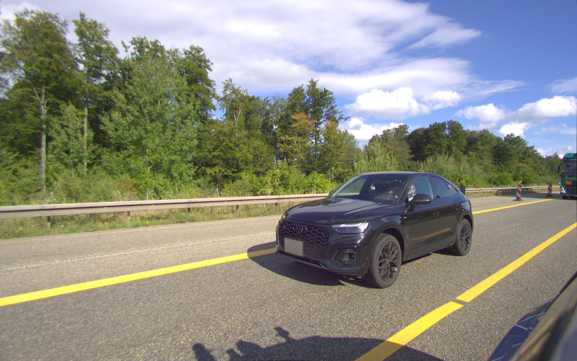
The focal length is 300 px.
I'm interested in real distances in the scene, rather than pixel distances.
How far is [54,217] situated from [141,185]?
32.3 ft

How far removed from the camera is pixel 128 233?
7.82 m

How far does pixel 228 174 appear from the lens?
4484 cm

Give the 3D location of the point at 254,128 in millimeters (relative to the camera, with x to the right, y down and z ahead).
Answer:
(-7455, -11443, 73790)

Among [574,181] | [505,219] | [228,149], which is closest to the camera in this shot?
[505,219]

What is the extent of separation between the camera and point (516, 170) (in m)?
68.2

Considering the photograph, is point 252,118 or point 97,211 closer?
point 97,211

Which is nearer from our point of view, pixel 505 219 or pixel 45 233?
pixel 45 233

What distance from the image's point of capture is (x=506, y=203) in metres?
18.2

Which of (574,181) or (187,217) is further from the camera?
(574,181)

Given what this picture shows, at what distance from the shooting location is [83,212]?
28.0ft

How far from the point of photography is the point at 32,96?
140 feet

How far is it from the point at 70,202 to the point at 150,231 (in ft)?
11.9

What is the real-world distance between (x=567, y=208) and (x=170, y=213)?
63.8 ft

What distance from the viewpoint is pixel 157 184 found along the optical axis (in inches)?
759

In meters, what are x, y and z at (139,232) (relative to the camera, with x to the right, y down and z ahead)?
(-3.88, 1.42, 7.97)

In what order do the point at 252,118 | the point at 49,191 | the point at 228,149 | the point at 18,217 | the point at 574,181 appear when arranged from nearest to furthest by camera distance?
the point at 18,217
the point at 49,191
the point at 574,181
the point at 228,149
the point at 252,118

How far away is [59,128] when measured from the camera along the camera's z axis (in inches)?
714

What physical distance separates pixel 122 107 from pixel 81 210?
13.9m

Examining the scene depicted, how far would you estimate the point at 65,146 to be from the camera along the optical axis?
18.6 metres

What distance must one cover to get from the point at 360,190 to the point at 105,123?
748 inches

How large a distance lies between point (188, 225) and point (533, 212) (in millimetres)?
14766

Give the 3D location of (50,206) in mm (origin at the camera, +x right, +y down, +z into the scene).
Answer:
(-6317, 754, 8047)
